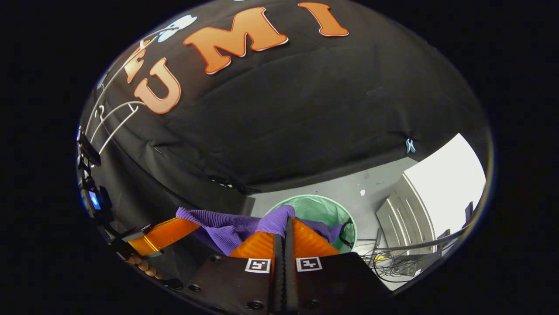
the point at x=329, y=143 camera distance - 0.855 m
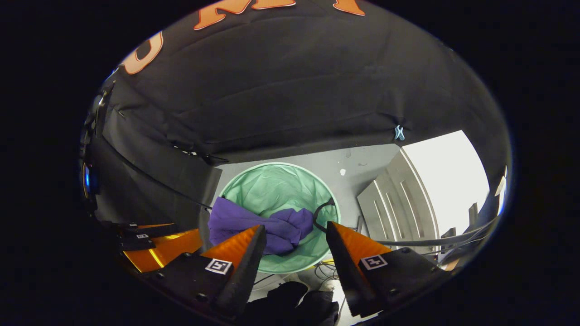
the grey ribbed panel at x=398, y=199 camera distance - 0.403 m
